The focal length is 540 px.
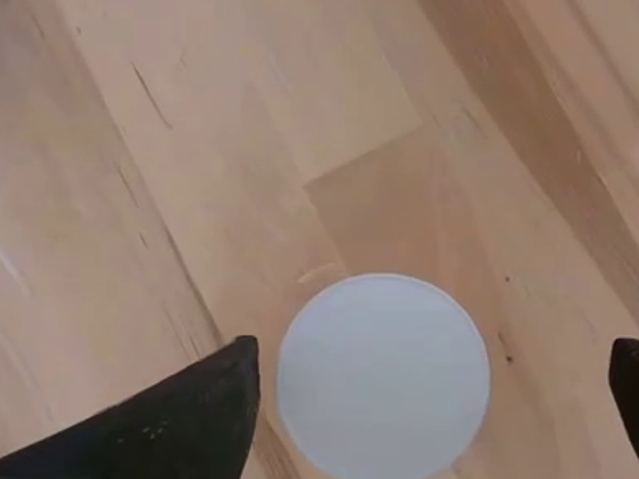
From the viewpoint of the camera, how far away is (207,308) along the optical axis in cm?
18.2

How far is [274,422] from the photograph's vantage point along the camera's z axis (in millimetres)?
177

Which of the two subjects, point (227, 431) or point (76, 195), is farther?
point (76, 195)

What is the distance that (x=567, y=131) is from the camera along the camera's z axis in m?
0.18

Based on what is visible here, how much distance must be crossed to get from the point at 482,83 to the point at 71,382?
17.0 centimetres

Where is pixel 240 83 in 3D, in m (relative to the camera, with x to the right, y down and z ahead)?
(-0.026, -0.053, 0.191)

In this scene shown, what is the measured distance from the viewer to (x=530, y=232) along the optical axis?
0.585ft

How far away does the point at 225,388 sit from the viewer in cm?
8.9

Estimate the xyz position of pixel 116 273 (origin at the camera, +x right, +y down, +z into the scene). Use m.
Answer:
(-0.065, 0.011, 0.186)

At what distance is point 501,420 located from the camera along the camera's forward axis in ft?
0.56

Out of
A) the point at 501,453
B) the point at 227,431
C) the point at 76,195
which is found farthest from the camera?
the point at 76,195

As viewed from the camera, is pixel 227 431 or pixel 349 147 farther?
pixel 349 147

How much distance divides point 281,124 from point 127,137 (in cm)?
5.1

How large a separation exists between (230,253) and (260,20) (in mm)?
82

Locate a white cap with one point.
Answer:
(383, 380)

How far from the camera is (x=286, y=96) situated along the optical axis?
19.0 centimetres

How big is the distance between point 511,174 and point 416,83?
46mm

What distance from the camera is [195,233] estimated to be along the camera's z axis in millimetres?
186
